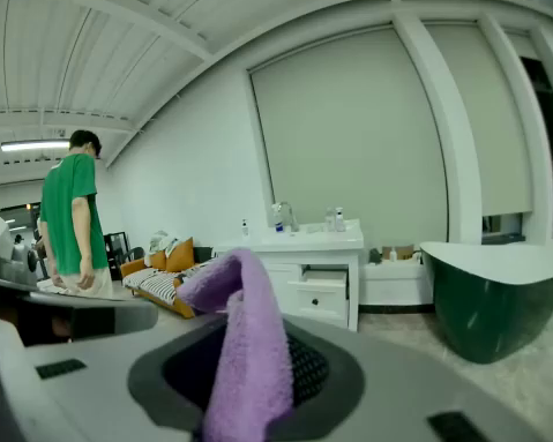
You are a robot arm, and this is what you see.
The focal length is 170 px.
how far away is the spot at x=232, y=81 from the spot at x=221, y=227
A. 1.6 metres B. 1.0 metres C. 2.5 metres D. 3.9 metres
Answer: A
Given the spot at x=274, y=260 and the spot at x=311, y=120, return the one farther from the camera.
A. the spot at x=311, y=120 B. the spot at x=274, y=260
Answer: A
Please report the distance between the lens and the spot at x=239, y=87.
A. 2.7 metres B. 1.5 metres
Answer: B
